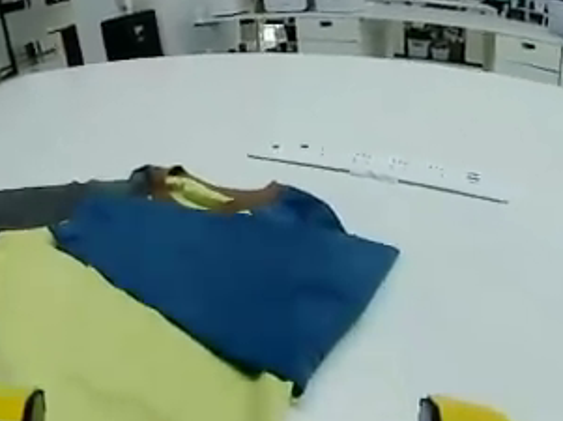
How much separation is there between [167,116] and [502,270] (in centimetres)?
53.6

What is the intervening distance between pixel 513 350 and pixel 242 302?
180mm

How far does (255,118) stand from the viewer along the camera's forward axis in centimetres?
57.4

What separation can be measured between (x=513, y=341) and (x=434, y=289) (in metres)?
0.070

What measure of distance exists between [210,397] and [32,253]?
0.230 metres

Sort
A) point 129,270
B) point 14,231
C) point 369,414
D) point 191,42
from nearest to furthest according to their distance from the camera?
point 369,414 < point 129,270 < point 14,231 < point 191,42

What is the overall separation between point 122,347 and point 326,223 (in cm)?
17.9

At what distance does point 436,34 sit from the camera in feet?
12.667

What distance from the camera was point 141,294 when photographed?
26.1 centimetres

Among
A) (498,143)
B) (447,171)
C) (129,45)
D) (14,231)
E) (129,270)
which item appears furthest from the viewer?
(129,45)

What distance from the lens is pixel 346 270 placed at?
10.62 inches

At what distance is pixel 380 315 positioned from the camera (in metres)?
0.246

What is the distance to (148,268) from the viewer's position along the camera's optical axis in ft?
0.926

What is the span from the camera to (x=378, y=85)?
69.6 cm

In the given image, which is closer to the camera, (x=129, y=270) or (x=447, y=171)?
(x=129, y=270)

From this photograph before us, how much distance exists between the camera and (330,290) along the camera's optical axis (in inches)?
9.96

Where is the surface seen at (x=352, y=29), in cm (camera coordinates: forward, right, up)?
(199.3, 41.6, 99.0)

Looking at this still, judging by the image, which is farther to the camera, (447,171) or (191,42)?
(191,42)

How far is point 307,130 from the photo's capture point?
519 mm

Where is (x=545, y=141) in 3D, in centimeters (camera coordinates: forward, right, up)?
(46.9, 38.2, 9.7)

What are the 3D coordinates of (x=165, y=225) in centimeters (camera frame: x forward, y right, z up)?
(32.5, -9.8, -1.3)

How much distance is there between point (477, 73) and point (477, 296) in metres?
0.714

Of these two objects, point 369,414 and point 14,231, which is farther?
point 14,231
